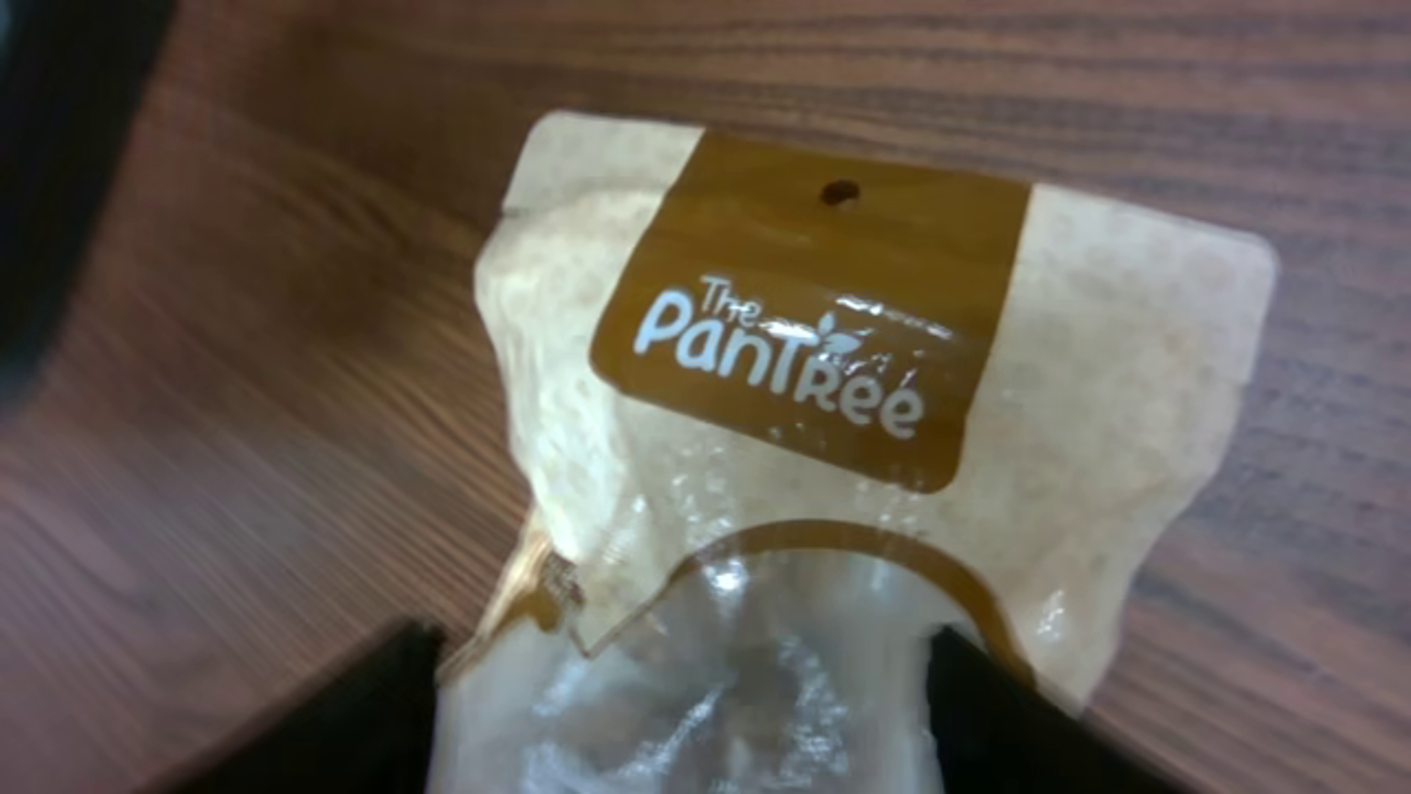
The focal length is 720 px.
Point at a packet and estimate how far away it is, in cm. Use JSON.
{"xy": [874, 373], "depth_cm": 13.9}
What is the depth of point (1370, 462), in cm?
12.2
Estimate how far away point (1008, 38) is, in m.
0.15
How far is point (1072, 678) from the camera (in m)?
0.13
